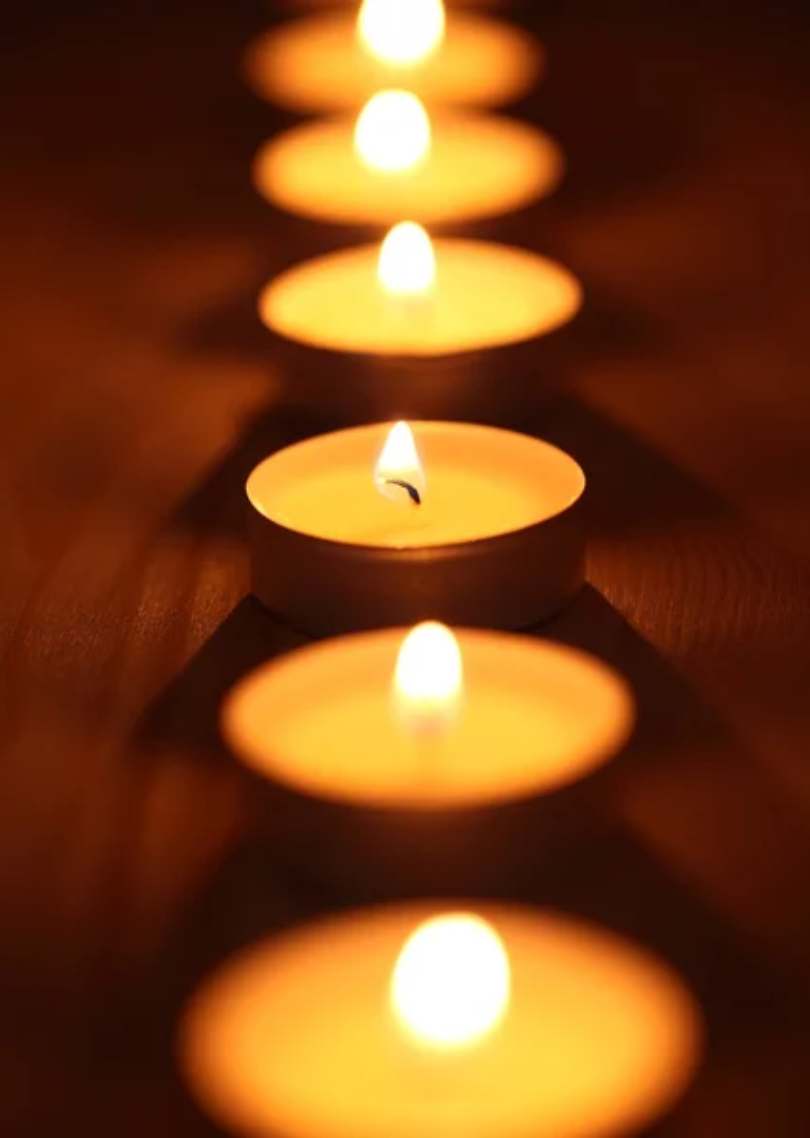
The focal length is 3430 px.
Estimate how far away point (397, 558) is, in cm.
35.6
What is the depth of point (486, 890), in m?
0.311
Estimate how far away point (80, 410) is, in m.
0.437
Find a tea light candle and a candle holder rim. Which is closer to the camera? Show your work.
Tea light candle: at (441, 1028), depth ≈ 28.0 cm
Candle holder rim: at (420, 549), depth ≈ 35.6 cm
Compare the depths: 28.0 < 35.6
Closer: tea light candle
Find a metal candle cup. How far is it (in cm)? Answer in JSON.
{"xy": [406, 547], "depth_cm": 35.7}
